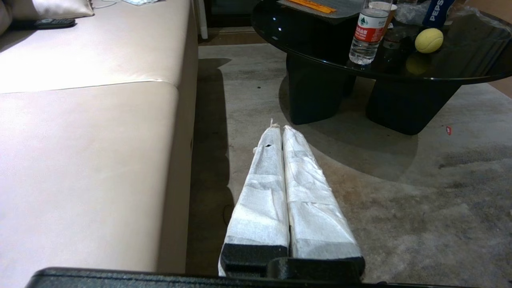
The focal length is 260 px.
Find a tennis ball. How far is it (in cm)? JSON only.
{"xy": [429, 39], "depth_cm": 68.5}
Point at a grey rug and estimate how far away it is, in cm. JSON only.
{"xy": [422, 185], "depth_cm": 92.3}
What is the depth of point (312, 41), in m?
0.783
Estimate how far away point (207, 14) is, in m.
1.902
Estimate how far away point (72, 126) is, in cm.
47.5
